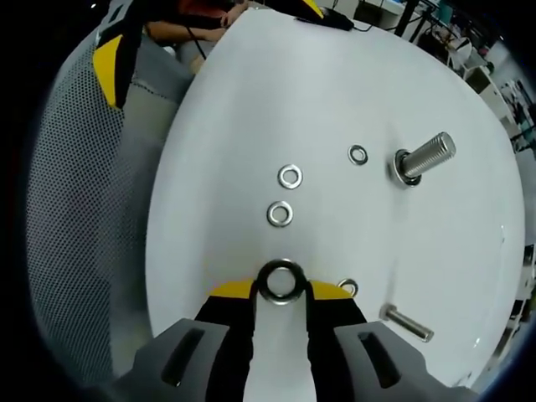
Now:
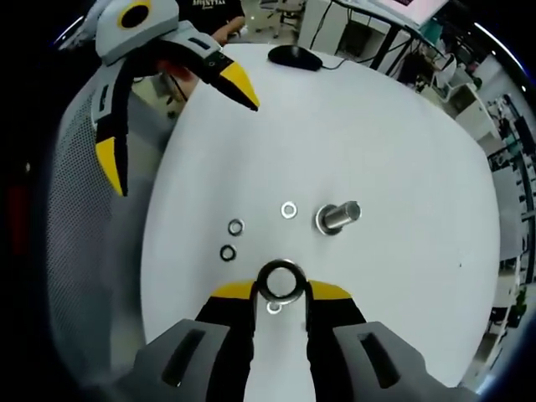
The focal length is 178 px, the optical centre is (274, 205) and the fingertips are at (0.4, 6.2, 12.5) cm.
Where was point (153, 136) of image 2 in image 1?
[168, 85]
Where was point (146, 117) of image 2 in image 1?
[162, 63]
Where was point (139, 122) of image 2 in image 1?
[152, 67]
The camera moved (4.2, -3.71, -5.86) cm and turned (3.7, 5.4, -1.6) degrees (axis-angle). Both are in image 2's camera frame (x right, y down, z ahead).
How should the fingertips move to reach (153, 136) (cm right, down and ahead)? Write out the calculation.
In image 1: (168, 85)
Lens distortion: too large to triangulate
Estimated depth ≈ 20.5 cm
Right of the camera ≈ -17.9 cm
Down from the camera ≈ -10.3 cm
From the fingertips = (right, down, depth) − fingertips = (-17.9, -10.3, 20.5) − (0.4, 6.2, 12.5) = (-18.3, -16.5, 8.0) cm
Between the fingers? no
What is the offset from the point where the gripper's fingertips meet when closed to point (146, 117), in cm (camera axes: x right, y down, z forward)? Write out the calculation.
In image 1: (162, 63)
Lens distortion: too large to triangulate
Estimated depth ≈ 17.9 cm
Right of the camera ≈ -17.8 cm
Down from the camera ≈ -12.3 cm
From the fingertips = (right, down, depth) − fingertips = (-17.8, -12.3, 17.9) − (0.4, 6.2, 12.5) = (-18.2, -18.5, 5.4) cm
Between the fingers? no
